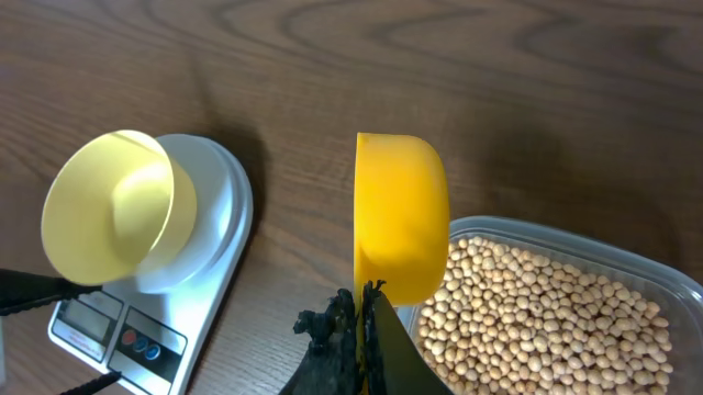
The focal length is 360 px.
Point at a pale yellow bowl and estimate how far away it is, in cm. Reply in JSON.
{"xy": [118, 215], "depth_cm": 31.2}
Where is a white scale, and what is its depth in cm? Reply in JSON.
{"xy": [133, 328], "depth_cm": 30.1}
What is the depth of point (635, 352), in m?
0.199
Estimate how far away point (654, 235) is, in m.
0.251
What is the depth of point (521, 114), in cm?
29.7
